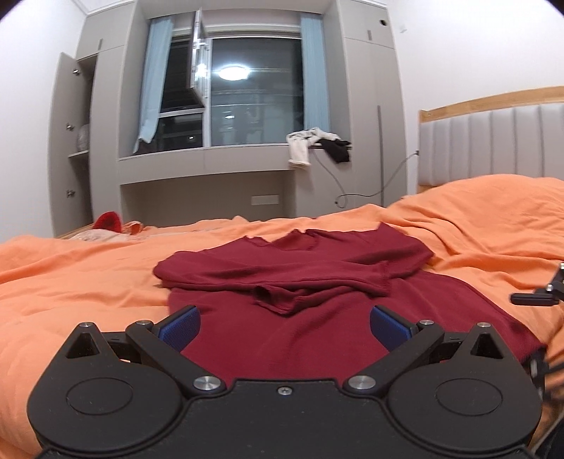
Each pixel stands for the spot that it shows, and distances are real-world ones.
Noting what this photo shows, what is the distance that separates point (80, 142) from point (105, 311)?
2.326 meters

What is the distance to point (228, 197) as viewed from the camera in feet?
8.144

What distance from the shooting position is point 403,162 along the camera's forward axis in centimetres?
213.4

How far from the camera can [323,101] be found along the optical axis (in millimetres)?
2334

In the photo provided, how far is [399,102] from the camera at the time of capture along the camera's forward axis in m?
2.009

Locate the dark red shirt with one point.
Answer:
[292, 282]

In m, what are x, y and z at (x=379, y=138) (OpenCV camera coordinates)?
(0.814, -0.915, 2.059)

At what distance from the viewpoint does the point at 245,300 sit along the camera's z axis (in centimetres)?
31.2

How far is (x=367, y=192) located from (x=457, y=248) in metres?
1.703

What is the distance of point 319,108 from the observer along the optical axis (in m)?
2.346

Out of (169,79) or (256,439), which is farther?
(169,79)

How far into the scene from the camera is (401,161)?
6.994ft

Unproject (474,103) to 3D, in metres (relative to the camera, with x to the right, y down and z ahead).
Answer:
(1.099, -0.816, 1.082)

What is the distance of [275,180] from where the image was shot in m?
2.529

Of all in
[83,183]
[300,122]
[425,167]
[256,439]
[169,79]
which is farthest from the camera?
[300,122]

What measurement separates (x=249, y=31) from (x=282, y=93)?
2.812ft

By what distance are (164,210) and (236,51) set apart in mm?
1926

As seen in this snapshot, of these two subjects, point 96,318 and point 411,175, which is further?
point 411,175

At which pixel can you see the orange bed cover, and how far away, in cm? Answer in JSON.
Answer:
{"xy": [88, 268], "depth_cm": 46.1}
